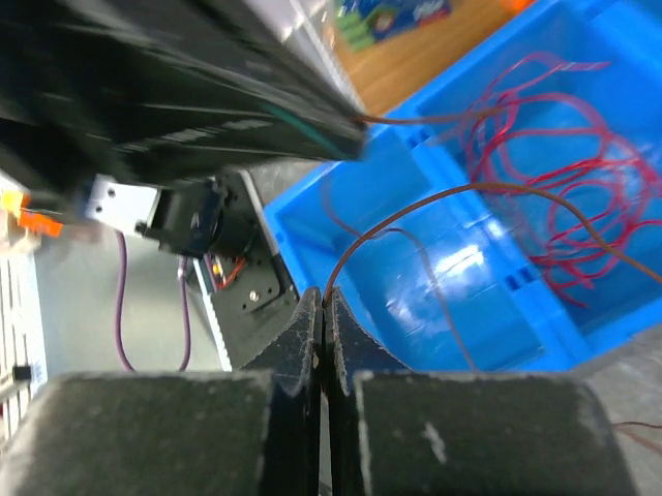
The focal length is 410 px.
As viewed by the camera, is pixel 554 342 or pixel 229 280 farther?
pixel 229 280

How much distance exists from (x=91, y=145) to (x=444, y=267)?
0.345 metres

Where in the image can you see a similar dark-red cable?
[414, 207]

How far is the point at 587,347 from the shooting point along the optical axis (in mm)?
281

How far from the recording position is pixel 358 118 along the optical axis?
0.140 meters

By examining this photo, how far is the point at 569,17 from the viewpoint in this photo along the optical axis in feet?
0.987

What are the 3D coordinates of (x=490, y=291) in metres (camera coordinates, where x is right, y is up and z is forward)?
(0.152, -0.041, 0.378)

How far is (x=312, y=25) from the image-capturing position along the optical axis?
1.804ft

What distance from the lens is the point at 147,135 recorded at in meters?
0.121

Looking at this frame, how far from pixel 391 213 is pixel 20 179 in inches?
14.20

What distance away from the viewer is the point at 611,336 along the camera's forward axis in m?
0.286

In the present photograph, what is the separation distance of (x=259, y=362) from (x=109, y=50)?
0.081 meters

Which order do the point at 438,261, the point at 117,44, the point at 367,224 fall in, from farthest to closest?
the point at 367,224 > the point at 438,261 > the point at 117,44

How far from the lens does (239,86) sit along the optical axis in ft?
0.353

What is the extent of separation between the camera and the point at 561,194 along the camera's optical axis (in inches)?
14.40

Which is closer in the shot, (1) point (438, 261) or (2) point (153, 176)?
(2) point (153, 176)

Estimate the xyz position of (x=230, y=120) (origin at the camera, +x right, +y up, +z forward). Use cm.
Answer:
(-3.0, 3.9, 12.2)

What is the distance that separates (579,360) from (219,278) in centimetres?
40.4
